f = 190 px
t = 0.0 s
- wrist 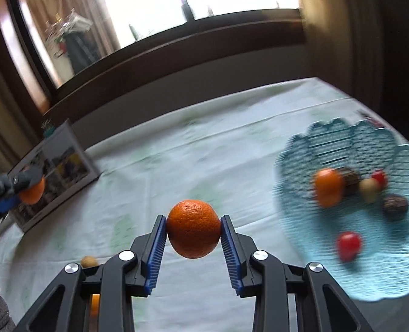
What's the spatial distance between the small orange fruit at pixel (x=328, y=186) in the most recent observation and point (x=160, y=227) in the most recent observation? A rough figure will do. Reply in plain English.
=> The distance separating the small orange fruit at pixel (x=328, y=186) in the most recent observation and point (x=160, y=227) in the most recent observation is roughly 16 cm.
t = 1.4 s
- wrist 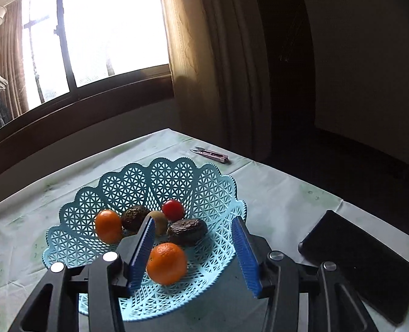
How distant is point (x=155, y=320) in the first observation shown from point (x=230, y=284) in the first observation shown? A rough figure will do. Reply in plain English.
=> Going straight from point (x=230, y=284) in the first observation shown to point (x=155, y=320) in the first observation shown covers 9 cm.
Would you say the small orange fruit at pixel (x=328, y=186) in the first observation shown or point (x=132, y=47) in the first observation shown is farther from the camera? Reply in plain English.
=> Between the small orange fruit at pixel (x=328, y=186) in the first observation shown and point (x=132, y=47) in the first observation shown, the more distant from the lens is point (x=132, y=47) in the first observation shown.
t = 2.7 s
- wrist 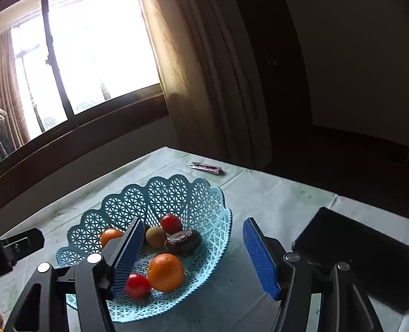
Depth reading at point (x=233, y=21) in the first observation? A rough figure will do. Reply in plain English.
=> Point (x=233, y=21) in the first observation appears at a camera distance of 60 cm.
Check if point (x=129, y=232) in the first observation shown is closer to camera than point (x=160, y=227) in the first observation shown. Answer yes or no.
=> no
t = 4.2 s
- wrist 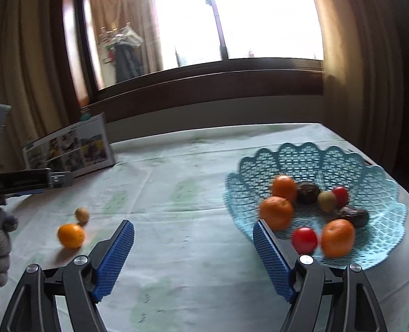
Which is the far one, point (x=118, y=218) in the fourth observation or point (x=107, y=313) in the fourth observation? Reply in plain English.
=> Between point (x=118, y=218) in the fourth observation and point (x=107, y=313) in the fourth observation, the more distant from the lens is point (x=118, y=218) in the fourth observation.
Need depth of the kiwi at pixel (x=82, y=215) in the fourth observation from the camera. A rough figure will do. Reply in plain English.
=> The distance between the lens and the kiwi at pixel (x=82, y=215) in the fourth observation is 24 cm.
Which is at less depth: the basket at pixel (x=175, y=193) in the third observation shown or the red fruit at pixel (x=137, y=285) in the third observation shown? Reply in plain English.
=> Of the basket at pixel (x=175, y=193) in the third observation shown and the red fruit at pixel (x=137, y=285) in the third observation shown, the lower depth value goes to the red fruit.
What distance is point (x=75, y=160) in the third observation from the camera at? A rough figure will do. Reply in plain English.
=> The camera sees point (x=75, y=160) in the third observation at a depth of 64 cm.
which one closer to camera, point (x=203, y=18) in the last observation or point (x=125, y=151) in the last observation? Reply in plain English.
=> Weighing point (x=203, y=18) in the last observation against point (x=125, y=151) in the last observation for camera distance, the nearer is point (x=125, y=151) in the last observation.
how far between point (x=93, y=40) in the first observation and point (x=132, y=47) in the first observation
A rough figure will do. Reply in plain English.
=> The direct distance between point (x=93, y=40) in the first observation and point (x=132, y=47) in the first observation works out to 145 cm.
